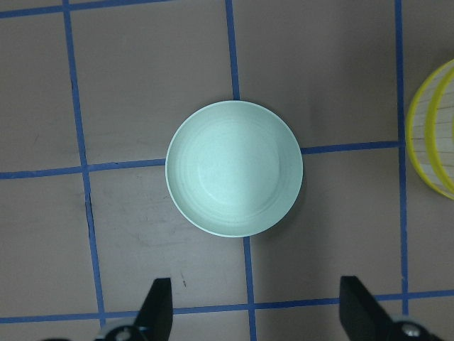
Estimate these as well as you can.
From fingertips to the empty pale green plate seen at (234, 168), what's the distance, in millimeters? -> I estimate 342 millimetres.
